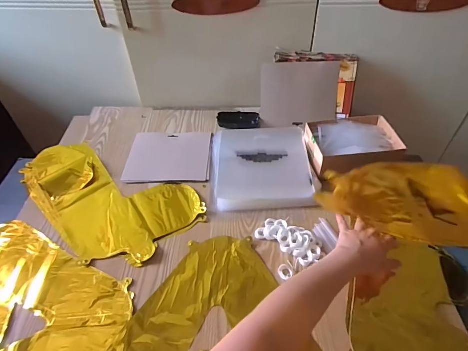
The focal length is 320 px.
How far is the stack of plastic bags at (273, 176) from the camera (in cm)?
70.9
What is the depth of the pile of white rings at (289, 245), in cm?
58.3
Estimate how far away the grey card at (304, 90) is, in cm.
80.4
